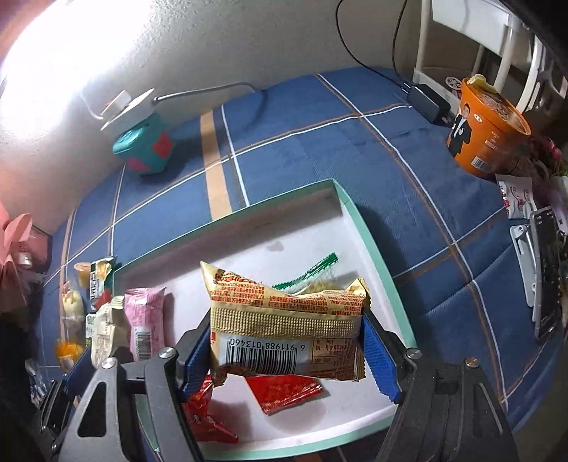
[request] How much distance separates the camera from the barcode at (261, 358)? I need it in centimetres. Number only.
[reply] 8
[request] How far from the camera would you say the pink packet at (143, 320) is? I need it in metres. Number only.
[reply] 0.18
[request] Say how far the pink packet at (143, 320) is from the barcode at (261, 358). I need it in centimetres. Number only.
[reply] 17
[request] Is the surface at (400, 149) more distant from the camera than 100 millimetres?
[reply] Yes.
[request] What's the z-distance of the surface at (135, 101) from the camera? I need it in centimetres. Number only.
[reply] 20
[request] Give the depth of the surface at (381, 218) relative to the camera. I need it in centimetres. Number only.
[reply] 21
